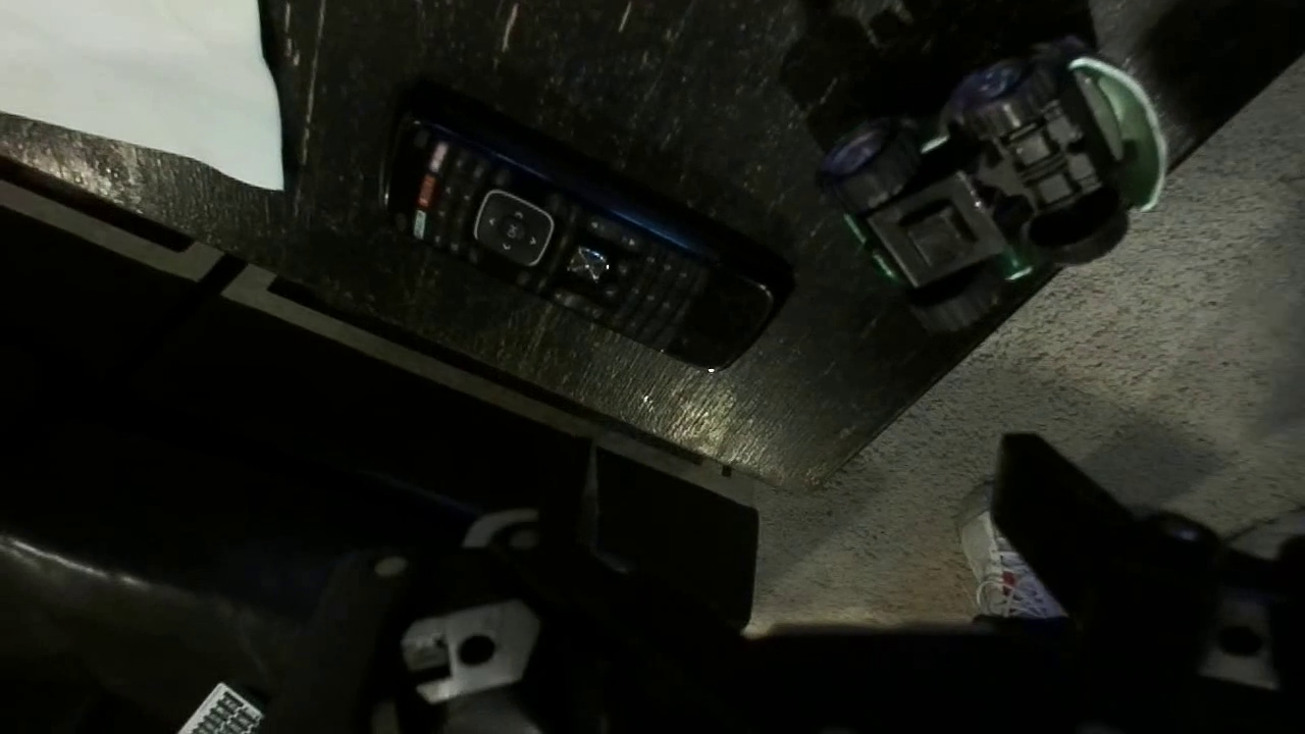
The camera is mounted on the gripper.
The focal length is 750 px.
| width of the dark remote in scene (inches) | 2.1 |
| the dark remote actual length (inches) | 5.7 |
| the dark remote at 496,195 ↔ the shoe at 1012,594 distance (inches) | 34.2 |
